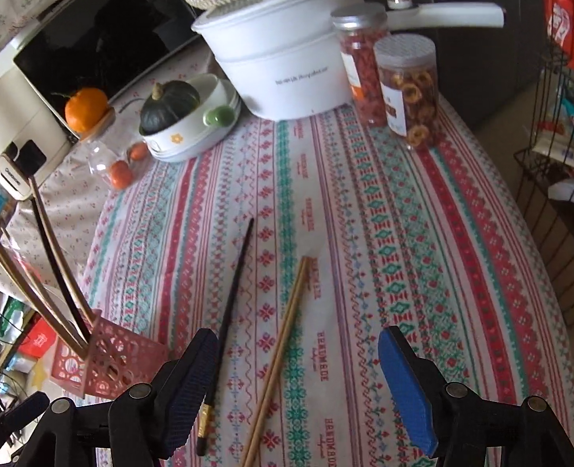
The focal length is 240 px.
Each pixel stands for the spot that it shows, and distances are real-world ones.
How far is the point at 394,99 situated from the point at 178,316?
0.317 metres

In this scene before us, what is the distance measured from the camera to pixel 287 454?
7.10 inches

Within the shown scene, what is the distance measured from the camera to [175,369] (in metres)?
0.082

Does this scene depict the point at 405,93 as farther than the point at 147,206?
No

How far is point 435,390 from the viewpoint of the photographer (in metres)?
0.068

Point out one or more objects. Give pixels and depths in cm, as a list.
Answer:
- black chopstick (228,322): 26.7 cm
- tablecloth (377,221): 26.7 cm

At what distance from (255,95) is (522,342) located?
41.2 cm

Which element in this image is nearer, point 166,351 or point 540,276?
point 540,276

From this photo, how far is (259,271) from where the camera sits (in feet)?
0.941

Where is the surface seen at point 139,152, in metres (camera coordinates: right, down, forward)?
(-0.285, -0.160, 0.497)

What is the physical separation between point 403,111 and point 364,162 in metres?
0.076

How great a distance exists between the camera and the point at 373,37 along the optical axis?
0.235 m

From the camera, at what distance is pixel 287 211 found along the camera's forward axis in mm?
314

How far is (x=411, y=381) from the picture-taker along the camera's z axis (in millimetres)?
75

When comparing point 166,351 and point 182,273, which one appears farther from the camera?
point 182,273

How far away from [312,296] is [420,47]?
25.2 cm

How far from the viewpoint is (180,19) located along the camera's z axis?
45.5cm

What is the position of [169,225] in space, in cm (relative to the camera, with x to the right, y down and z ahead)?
(-16.0, -1.3, 37.4)
